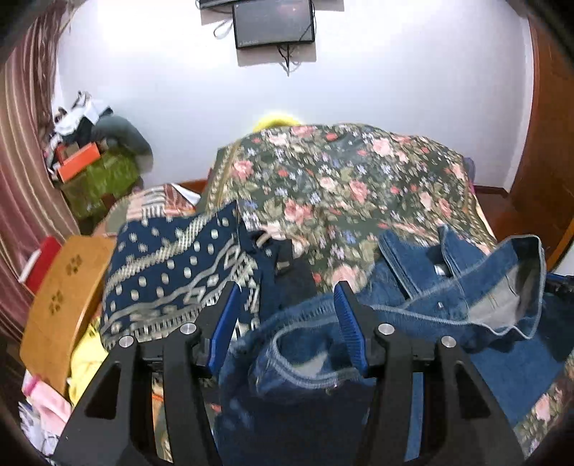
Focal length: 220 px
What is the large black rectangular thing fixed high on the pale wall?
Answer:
A wall-mounted screen
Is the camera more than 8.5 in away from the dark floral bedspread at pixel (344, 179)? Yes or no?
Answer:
Yes.
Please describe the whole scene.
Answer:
Black gripper jaws reach up from the bottom of the picture in front of a pile of clothes and patterned fabric. Behind the pile is a plain pale wall, with a curtain and some clutter at the left and brown wood at the right.
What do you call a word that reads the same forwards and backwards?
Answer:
A palindrome
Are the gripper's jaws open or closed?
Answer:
The grippers in view are open, with gaps between their black jaws.
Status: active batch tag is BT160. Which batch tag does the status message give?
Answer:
The active batch tag is BT160.
